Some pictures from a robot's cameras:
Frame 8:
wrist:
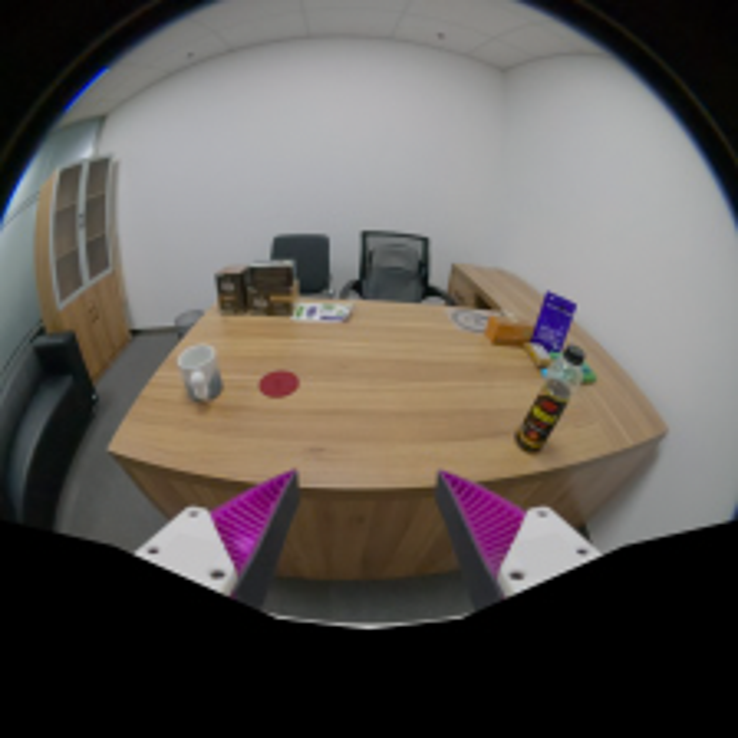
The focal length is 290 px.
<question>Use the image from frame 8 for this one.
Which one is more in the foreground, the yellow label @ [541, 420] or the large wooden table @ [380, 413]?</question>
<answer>Should be the yellow label.</answer>
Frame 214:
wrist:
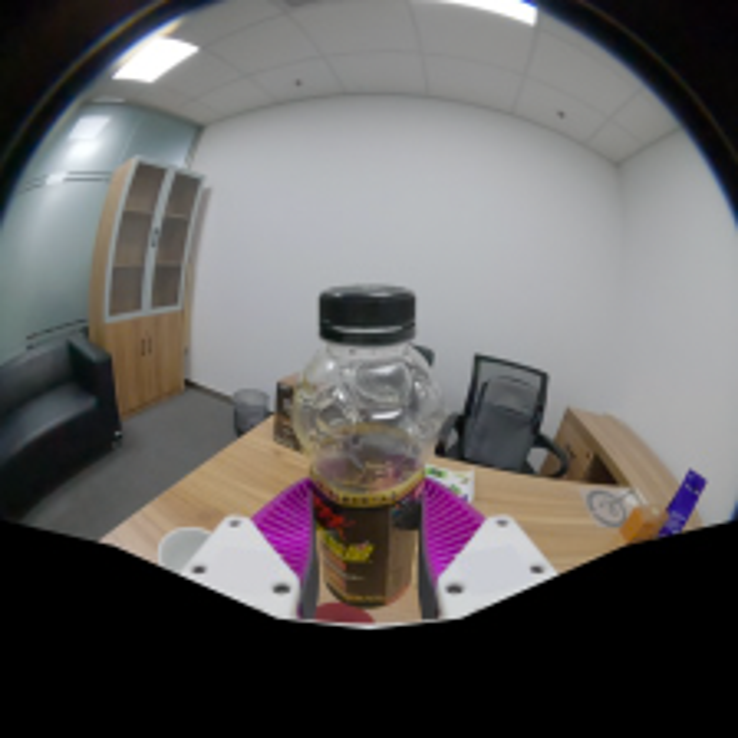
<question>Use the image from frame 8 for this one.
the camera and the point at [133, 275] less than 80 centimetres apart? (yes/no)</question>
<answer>No.</answer>
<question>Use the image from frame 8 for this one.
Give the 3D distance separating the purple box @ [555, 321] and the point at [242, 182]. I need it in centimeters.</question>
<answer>My estimate is 203 centimetres.</answer>
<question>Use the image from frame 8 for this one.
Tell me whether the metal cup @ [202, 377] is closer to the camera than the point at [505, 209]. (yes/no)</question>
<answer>Yes.</answer>
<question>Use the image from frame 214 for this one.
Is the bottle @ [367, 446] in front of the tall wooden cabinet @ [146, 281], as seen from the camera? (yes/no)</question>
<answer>Yes.</answer>
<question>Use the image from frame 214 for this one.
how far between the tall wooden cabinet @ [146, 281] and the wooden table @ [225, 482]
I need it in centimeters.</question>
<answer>About 193 centimetres, straight-line.</answer>
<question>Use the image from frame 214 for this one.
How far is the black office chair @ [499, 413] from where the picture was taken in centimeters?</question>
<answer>About 117 centimetres.</answer>
